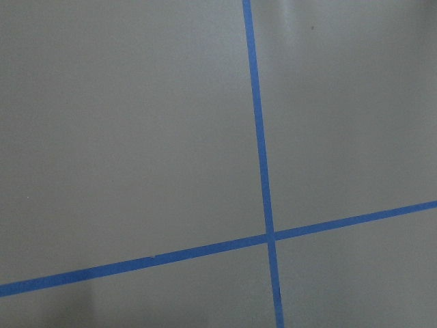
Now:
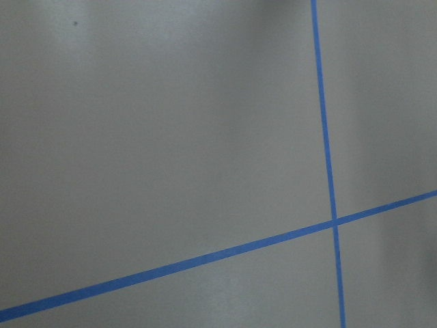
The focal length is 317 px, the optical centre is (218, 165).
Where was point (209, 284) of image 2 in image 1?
[396, 233]
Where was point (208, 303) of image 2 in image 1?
[396, 247]
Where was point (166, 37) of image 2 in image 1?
[366, 37]
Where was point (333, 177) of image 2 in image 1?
out of view
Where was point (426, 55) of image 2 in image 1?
out of view
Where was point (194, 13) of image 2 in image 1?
[383, 18]
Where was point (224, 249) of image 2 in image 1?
[405, 206]
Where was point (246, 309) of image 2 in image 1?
[421, 257]
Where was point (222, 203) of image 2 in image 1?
[404, 168]
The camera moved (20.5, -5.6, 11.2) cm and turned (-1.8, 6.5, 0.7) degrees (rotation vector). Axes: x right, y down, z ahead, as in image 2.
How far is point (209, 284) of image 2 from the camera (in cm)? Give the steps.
Same point in image 1: (396, 233)
Lens distortion: small
Without the rotation = (396, 233) rotated by (1.8, -6.5, -0.7) degrees = (351, 217)
Shift in x = 351 - 209 = 142 px
Pixels from centre = 351 - 218 = 133 px
Depth = (focal length * move right - pixels from centre * move ahead) / shift = (317 * 20.5 - 133 * 11.2) / 142 = (6498.5 - 1489.6) / 142 = 5008.9 / 142 = 35.3 cm
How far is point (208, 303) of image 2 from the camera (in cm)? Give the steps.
Same point in image 1: (396, 247)
Lens distortion: small
Without the rotation = (396, 247) rotated by (1.8, -6.5, -0.7) degrees = (351, 231)
Shift in x = 351 - 208 = 143 px
Pixels from centre = 351 - 218 = 133 px
Depth = (focal length * move right - pixels from centre * move ahead) / shift = (317 * 20.5 - 133 * 11.2) / 143 = (6498.5 - 1489.6) / 143 = 5008.9 / 143 = 35.0 cm
